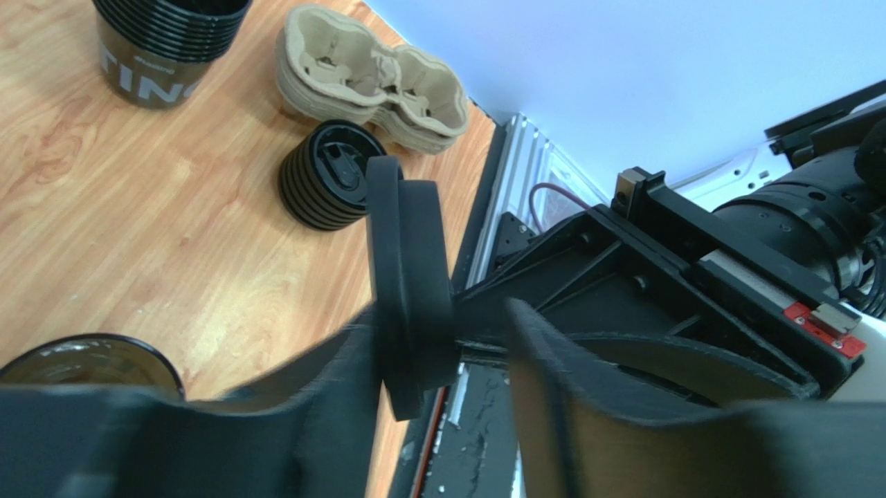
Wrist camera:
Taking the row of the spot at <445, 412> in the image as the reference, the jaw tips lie above it.
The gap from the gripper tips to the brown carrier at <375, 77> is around 37.8 centimetres.
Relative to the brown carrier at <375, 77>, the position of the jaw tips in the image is lower.
